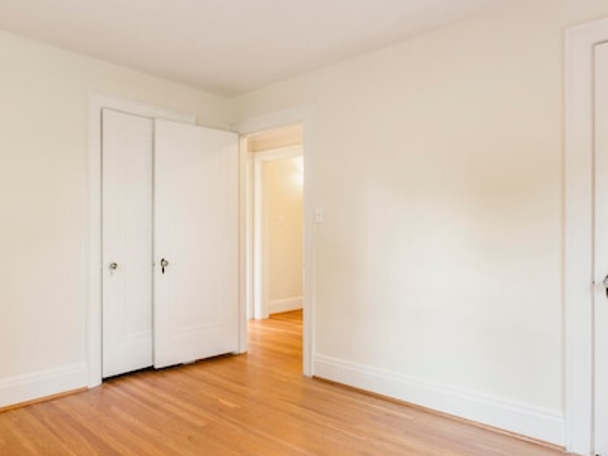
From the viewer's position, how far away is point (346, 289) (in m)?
3.36

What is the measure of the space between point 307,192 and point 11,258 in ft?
7.07

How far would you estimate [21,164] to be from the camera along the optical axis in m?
2.84

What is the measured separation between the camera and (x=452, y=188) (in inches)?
112

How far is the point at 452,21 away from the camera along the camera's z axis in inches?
111

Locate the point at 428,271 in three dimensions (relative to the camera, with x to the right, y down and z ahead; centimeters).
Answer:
(80, 29, 294)

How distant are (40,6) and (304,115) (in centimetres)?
194

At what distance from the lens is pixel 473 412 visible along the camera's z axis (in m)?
2.73

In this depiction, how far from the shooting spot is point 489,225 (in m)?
2.70

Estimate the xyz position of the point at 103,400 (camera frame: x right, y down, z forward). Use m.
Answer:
(-1.38, 1.18, 2.94)

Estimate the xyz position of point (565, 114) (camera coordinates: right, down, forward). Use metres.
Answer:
(1.36, -0.60, 2.45)

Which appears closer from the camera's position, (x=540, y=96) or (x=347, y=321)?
(x=540, y=96)

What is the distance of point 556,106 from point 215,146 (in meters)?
2.66

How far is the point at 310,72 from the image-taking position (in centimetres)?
362

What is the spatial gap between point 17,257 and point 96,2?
167 centimetres

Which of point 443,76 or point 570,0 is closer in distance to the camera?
point 570,0

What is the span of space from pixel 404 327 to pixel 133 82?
279cm

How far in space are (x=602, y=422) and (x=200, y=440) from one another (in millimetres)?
2073

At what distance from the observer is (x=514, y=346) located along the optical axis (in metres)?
2.60

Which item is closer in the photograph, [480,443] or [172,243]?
[480,443]

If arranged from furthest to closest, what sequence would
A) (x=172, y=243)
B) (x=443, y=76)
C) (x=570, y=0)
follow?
(x=172, y=243) > (x=443, y=76) > (x=570, y=0)

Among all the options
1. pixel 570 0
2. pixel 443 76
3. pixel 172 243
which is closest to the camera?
pixel 570 0

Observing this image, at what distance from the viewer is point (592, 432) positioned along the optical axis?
7.73 feet
